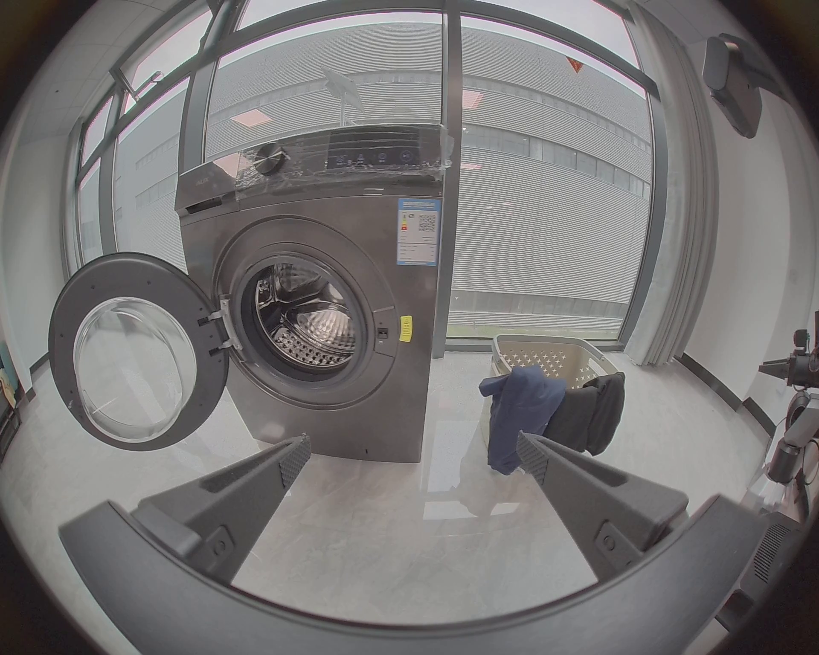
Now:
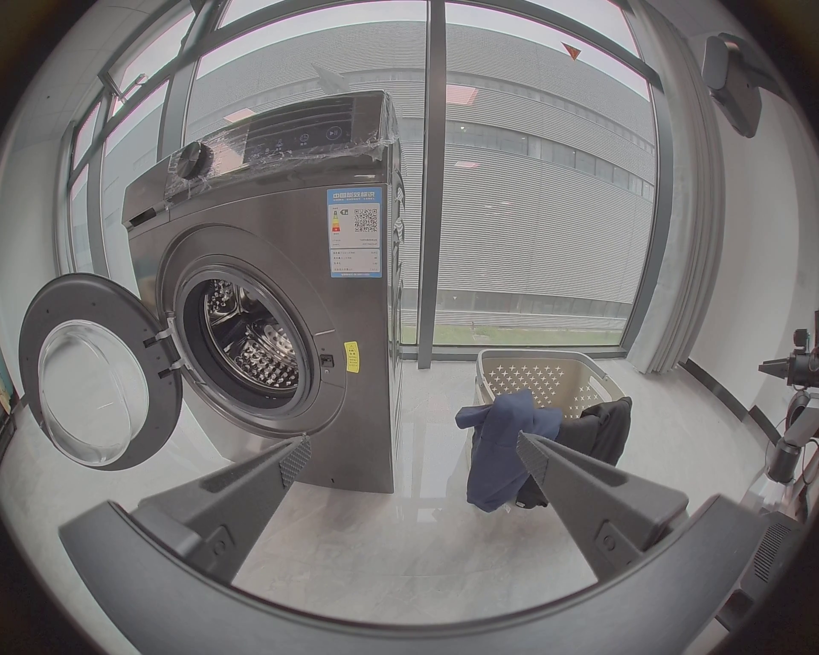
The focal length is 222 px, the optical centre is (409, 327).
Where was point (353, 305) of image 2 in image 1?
[412, 287]
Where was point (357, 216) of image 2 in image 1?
[420, 219]
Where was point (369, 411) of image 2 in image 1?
[413, 377]
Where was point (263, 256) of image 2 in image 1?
[337, 245]
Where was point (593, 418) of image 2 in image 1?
[592, 388]
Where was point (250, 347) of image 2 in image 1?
[284, 334]
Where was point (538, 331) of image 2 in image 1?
[541, 326]
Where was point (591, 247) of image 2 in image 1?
[589, 249]
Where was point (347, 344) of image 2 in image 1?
[403, 318]
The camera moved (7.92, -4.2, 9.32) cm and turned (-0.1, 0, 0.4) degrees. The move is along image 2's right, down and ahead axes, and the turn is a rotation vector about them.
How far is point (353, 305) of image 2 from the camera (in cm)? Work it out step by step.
Match in image 1: (412, 287)
Lens distortion: small
Without the rotation = (412, 287) rotated by (0.1, 0, -0.4) degrees = (412, 287)
Shift in x = 412 - 353 = 59 px
Pixels from centre = 412 - 409 = 3 px
Depth = (focal length · move right - pixels from centre · move ahead) / shift = (222 · 7.92 - 3 · 9.32) / 59 = (1758.24 - 27.96) / 59 = 1730.28 / 59 = 29.3 cm
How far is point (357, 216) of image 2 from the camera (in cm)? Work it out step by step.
Match in image 1: (420, 219)
Lens distortion: too large to triangulate
Depth by eye ≈ 24.3 cm
